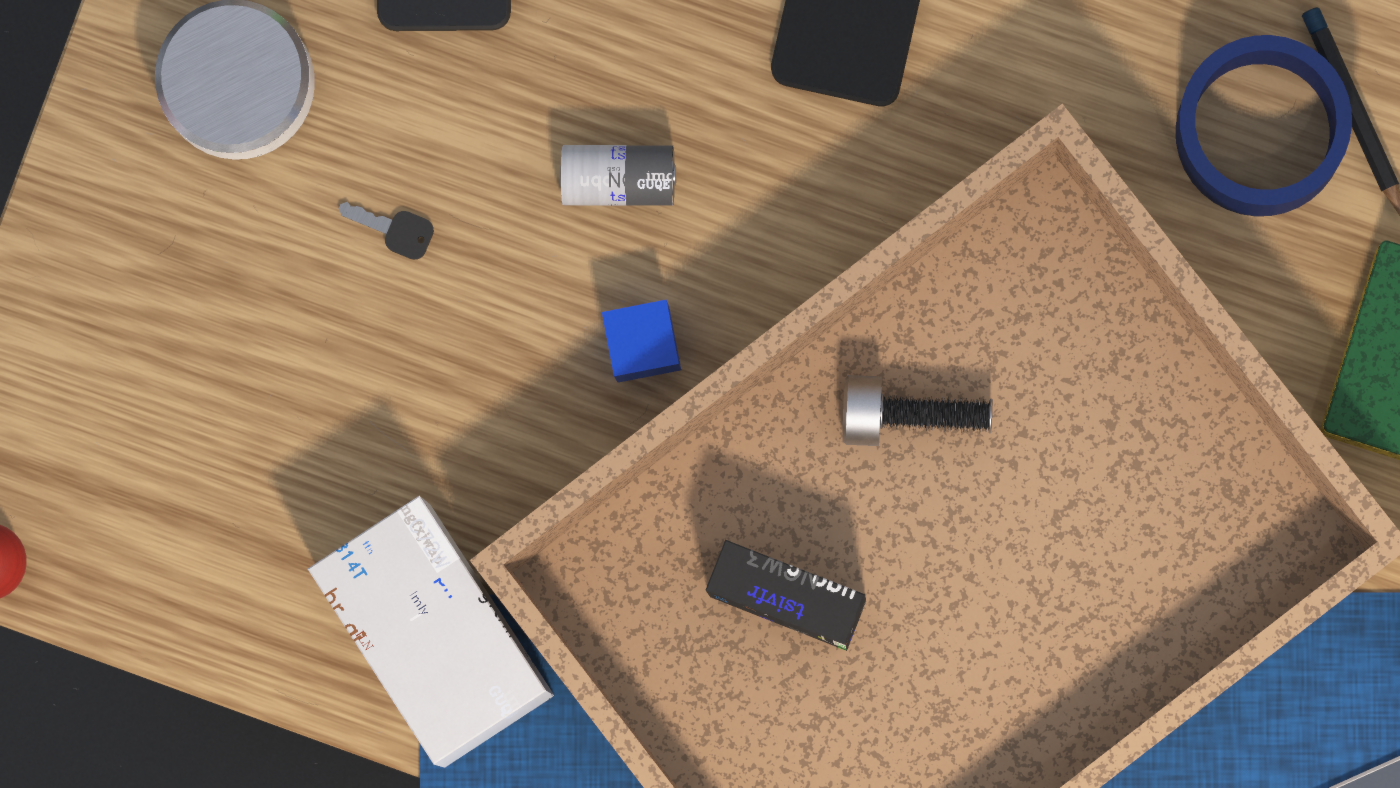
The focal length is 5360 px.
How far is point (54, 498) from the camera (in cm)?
294.8
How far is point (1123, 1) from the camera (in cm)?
295.1
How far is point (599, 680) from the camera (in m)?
2.92
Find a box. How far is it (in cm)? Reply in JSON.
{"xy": [430, 632], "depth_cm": 286.1}
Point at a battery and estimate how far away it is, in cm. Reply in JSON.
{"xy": [618, 175], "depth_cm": 291.9}
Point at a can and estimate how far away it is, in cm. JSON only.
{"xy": [234, 79], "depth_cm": 293.1}
